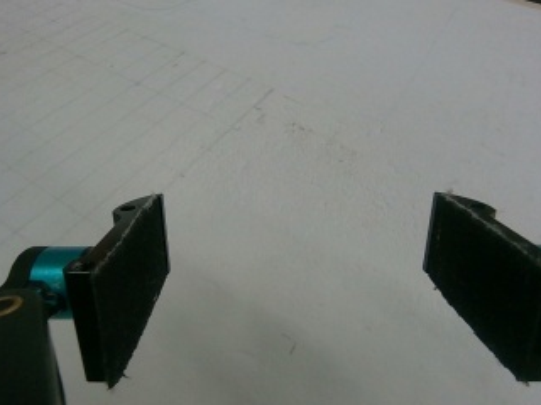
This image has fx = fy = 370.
The surface at <252, 311> has a depth from the camera of 152 millimetres.
In camera coordinates, the bare white mat at <281, 110> has a depth of 235 millimetres.
Seen from the camera, the surface at <423, 56> lies at a depth of 288 millimetres.
The direct distance between the surface at <291, 213> and the bare white mat at <281, 110> works out to 82 millimetres.
Comparing the surface at <301, 223> with the surface at <32, 113>, the object at greater depth is the surface at <32, 113>.
The camera depth at the surface at <115, 372> is 71 millimetres.
In this image, the depth of the surface at <291, 213> is roughly 185 millimetres.
